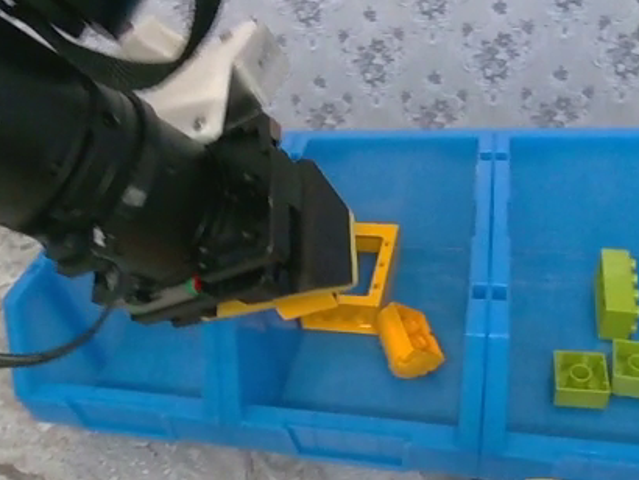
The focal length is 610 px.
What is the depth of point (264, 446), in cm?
37.9
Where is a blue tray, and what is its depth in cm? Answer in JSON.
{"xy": [505, 214], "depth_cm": 38.0}
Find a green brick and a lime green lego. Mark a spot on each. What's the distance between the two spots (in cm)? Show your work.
Green brick: at (616, 282), depth ≈ 42.8 cm
Lime green lego: at (582, 385), depth ≈ 39.1 cm
Difference in the image plane ≈ 7.8 cm
Depth difference = 42.8 − 39.1 = 3.7 cm
Straight-line distance = √(difference in the image plane² + depth difference²) = √(7.8² + 3.7²) = 8.6 cm
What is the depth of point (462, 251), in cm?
51.3
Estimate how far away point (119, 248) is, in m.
0.20
